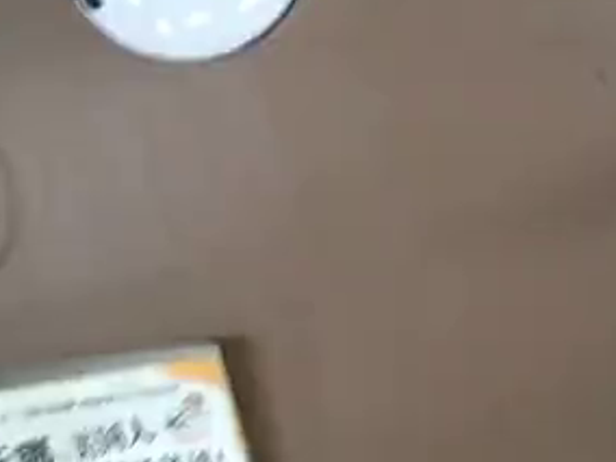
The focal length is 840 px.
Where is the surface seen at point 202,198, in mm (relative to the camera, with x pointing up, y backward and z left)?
(19, -494, 60)

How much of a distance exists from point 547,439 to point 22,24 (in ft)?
1.272

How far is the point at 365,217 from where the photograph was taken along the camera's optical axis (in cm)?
48.3

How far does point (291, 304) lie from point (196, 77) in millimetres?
142

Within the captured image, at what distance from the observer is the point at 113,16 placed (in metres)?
0.472

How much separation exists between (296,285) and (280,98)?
0.354ft

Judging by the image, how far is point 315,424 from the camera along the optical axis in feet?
1.663

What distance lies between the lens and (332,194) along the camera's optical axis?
483 mm

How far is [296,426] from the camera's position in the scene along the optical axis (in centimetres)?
50.9

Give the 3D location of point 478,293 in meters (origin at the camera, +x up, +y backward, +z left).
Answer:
(-0.036, -0.482, -0.099)

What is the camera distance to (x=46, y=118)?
49.9 cm

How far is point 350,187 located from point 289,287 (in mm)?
69

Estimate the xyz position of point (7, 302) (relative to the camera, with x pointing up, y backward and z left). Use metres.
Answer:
(-0.043, -0.520, 0.178)

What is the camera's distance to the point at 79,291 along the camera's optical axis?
51.3 centimetres

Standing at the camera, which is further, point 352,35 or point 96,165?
point 96,165

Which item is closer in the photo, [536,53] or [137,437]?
[536,53]

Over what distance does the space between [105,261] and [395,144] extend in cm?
18.4

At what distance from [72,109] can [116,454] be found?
0.200 meters

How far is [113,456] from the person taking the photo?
0.496m

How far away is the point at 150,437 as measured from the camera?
0.491 m
